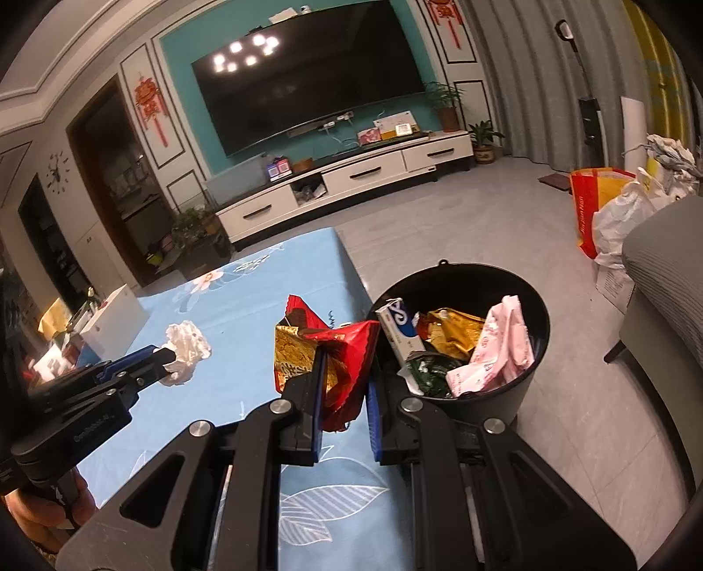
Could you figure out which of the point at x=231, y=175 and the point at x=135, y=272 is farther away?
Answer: The point at x=135, y=272.
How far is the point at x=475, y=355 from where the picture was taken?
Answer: Approx. 0.9 feet.
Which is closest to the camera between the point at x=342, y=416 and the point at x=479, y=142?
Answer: The point at x=342, y=416.
